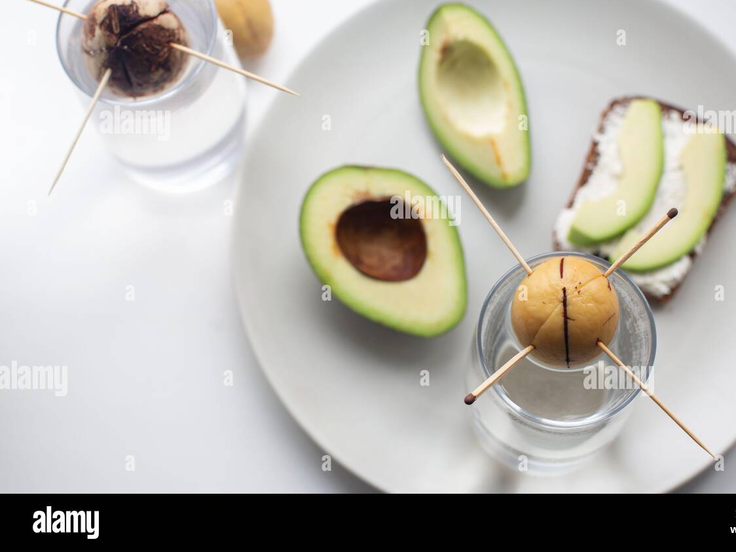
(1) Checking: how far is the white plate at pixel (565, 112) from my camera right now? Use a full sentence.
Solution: In this image, the depth of the white plate at pixel (565, 112) is roughly 542 millimetres.
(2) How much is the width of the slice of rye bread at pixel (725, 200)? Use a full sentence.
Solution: The slice of rye bread at pixel (725, 200) measures 65 millimetres across.
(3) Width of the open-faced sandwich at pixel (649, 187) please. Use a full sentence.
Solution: To fit around the open-faced sandwich at pixel (649, 187), the fingers should spread 71 millimetres.
